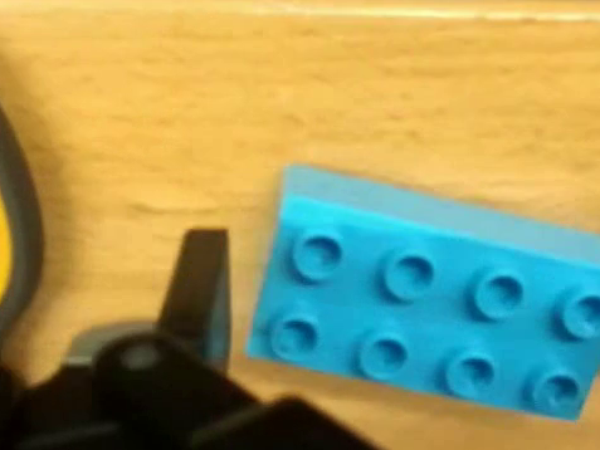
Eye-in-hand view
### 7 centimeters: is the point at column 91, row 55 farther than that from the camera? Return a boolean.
True

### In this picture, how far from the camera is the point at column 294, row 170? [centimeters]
18 centimeters.

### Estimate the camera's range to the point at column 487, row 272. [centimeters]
17 centimeters.

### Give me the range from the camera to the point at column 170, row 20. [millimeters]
171 millimeters.

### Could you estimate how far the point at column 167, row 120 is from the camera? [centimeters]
18 centimeters.

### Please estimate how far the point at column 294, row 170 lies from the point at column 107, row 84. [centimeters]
4 centimeters.

